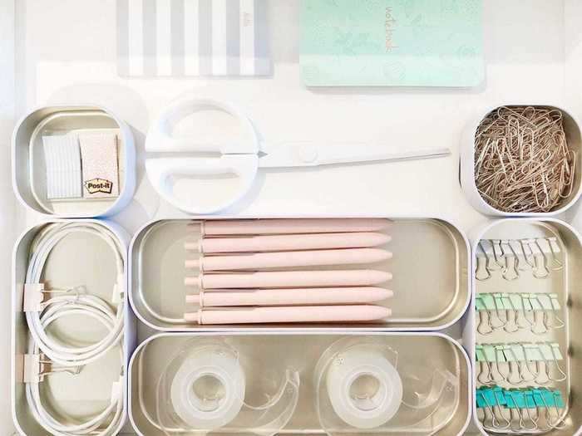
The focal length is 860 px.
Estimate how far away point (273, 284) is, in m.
0.58
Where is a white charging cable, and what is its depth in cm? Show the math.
Location: (66, 310)
Opposite edges: (66, 223), (80, 434)
Apparent size = √((80 - 66)² + (434 - 223)²) = 211 px
Physical size ≈ 14.6 cm
Depth = focal length · physical size / apparent size = 860 · 14.6 / 211 = 59.5 cm
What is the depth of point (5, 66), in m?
0.61
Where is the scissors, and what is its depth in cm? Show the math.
Location: (240, 154)
Opposite edges: (145, 149), (447, 154)
Apparent size = √((447 - 145)² + (154 - 149)²) = 302 px
Physical size ≈ 21.1 cm
Depth = focal length · physical size / apparent size = 860 · 21.1 / 302 = 60.1 cm
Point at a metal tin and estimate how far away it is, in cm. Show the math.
Location: (409, 266)
Opposite edges: (130, 276), (466, 276)
Apparent size = 466 - 130 = 336 px
Physical size ≈ 23.7 cm
Depth = focal length · physical size / apparent size = 860 · 23.7 / 336 = 60.7 cm
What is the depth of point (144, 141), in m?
0.62
